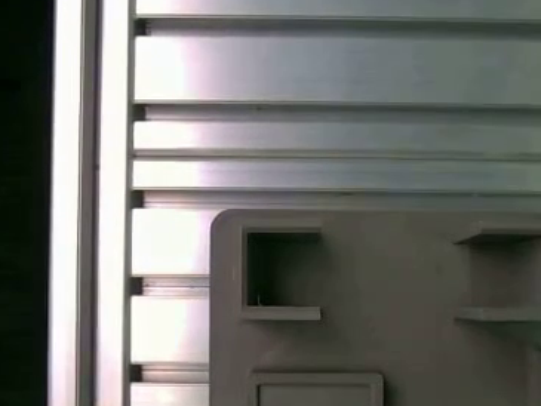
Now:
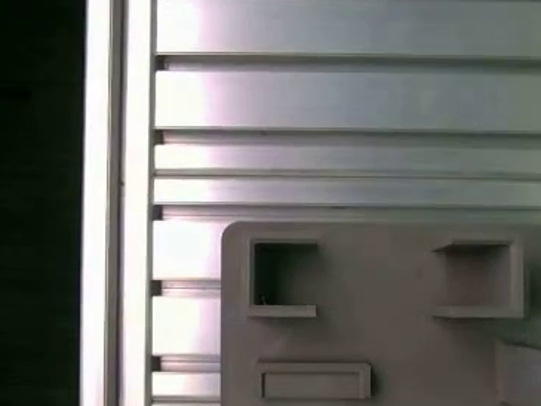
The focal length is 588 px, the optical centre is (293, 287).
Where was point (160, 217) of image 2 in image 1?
[141, 204]
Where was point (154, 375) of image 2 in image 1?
[133, 386]
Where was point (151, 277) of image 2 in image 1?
[130, 274]
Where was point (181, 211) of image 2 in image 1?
[165, 197]
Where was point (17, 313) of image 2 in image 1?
[7, 313]
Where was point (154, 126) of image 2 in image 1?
[134, 100]
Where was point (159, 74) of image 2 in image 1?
[139, 40]
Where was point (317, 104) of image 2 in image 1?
[321, 74]
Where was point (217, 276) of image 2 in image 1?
[205, 272]
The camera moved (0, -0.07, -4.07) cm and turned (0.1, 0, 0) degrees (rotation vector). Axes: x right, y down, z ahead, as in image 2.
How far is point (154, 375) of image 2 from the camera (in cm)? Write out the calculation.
Match in image 1: (133, 386)
Lens distortion: small
Without the rotation = (133, 386) rotated by (-0.1, 0, 0) degrees = (133, 387)
Parallax in x = 133 − 154 = -21 px
Pixels from centre = 133 − 293 = -160 px
Depth = (focal length × move right − pixels from centre × move ahead) / parallax = (588 × 0 − (-160) × (-4.07)) / (-21) = (0 − 651.2) / (-21) = -651.2 / (-21) = 31.0 cm
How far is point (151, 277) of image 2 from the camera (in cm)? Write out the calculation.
Match in image 1: (130, 274)
Lens distortion: small
Without the rotation = (130, 274) rotated by (-0.1, 0, 0) degrees = (130, 275)
Parallax in x = 130 − 151 = -21 px
Pixels from centre = 130 − 293 = -163 px
Depth = (focal length × move right − pixels from centre × move ahead) / parallax = (588 × 0 − (-163) × (-4.07)) / (-21) = (0 − 663.41) / (-21) = -663.41 / (-21) = 31.6 cm
